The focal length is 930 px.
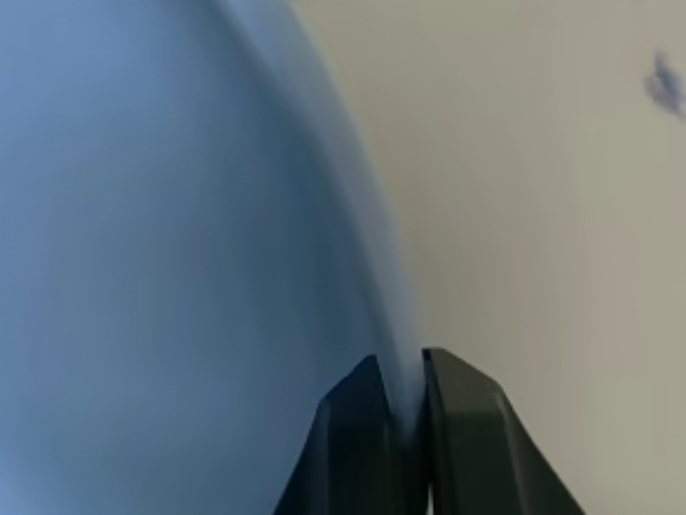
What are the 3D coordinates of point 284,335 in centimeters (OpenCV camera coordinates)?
(-0.9, 1.2, 14.4)

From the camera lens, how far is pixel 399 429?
0.112 m

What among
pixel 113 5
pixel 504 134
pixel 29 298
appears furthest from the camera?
pixel 504 134

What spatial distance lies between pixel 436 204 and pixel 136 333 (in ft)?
0.294

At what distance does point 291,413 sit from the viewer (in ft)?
0.481

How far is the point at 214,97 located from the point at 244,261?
25 millimetres

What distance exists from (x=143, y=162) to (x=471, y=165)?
9.9 centimetres

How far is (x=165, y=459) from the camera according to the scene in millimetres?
167

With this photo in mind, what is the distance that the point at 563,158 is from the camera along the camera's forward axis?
21.5 centimetres

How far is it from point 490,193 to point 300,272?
0.303ft

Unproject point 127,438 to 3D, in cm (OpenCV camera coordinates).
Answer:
(-4.1, 3.4, 17.1)

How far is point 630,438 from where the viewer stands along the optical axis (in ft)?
0.647

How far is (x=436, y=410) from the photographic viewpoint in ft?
0.358

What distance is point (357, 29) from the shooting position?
9.43 inches

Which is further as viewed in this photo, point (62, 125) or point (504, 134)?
point (504, 134)

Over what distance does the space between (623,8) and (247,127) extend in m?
0.121

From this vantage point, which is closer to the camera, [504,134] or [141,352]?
[141,352]

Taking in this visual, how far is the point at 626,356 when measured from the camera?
0.201 metres

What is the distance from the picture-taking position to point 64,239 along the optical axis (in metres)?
0.159

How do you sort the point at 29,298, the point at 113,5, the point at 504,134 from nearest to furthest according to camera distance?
the point at 113,5, the point at 29,298, the point at 504,134

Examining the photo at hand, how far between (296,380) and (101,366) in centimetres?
4.3

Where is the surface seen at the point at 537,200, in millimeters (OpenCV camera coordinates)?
(45, -13, 215)

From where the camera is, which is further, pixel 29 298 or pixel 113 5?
pixel 29 298
